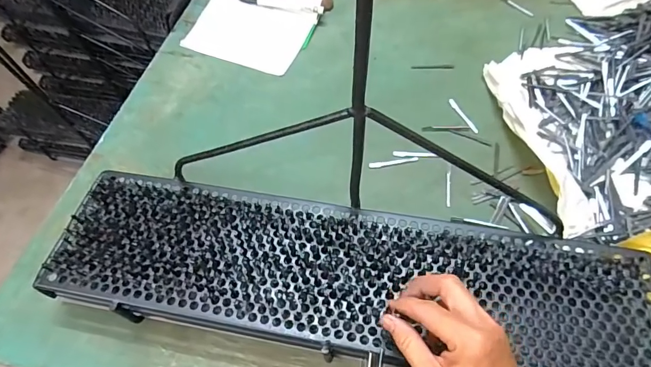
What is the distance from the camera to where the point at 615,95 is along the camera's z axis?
568mm

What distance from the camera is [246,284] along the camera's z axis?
1.291 feet

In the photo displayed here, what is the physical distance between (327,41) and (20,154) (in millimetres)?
1182

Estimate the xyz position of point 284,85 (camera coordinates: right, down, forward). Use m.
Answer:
(-0.066, -0.159, 0.642)

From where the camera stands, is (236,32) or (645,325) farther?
(236,32)

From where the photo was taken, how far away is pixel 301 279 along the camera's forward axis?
15.58 inches

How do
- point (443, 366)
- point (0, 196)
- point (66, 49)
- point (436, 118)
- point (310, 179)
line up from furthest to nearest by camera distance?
point (0, 196) → point (66, 49) → point (436, 118) → point (310, 179) → point (443, 366)

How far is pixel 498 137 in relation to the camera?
22.22 inches

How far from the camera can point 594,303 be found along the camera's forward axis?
0.375 metres

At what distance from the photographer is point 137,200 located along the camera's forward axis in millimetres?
443

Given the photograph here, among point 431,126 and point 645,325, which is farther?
point 431,126

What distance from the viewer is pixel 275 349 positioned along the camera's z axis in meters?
0.428

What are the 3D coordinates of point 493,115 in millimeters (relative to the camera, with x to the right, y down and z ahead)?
(247, -99, 582)

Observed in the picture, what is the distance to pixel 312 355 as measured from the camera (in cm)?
42.3

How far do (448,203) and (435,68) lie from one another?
247 mm

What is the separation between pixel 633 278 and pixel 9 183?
1.592 meters

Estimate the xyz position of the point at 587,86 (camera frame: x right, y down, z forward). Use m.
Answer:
(0.388, -0.143, 0.586)

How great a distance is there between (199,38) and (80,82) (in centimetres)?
81.3

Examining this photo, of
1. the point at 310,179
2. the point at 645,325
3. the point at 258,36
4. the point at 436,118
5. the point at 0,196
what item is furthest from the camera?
the point at 0,196

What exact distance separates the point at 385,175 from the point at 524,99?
25.5 cm

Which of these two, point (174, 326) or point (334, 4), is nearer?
point (174, 326)

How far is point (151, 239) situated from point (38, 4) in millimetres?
983

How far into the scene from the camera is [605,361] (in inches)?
13.79
